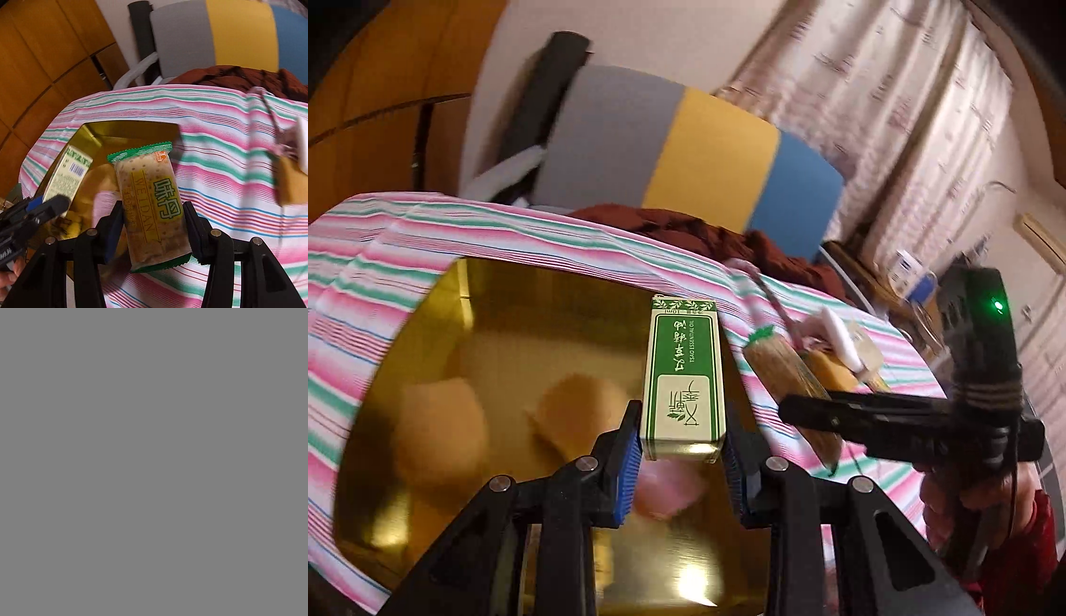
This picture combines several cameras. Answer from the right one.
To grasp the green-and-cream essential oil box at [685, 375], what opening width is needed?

Maybe 30 mm.

